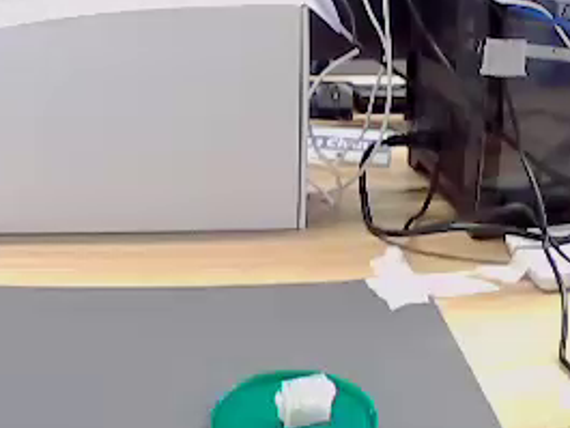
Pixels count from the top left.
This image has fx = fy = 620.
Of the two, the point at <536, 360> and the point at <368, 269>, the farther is the point at <368, 269>.
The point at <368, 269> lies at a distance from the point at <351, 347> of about 10.2 cm.
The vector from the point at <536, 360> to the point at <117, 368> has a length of 25.7 cm.
